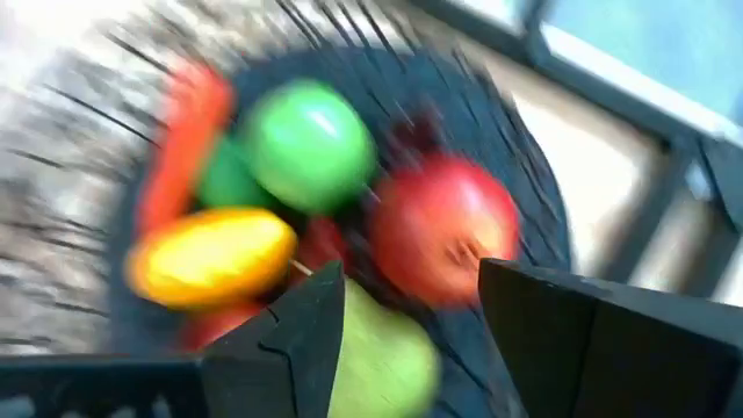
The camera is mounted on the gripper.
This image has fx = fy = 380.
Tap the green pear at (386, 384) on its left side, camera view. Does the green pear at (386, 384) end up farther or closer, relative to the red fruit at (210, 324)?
Farther.
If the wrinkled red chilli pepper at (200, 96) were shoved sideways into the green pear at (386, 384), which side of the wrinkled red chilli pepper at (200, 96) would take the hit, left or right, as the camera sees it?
Right.
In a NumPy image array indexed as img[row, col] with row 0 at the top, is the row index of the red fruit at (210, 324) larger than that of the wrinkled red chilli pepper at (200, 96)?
Yes.
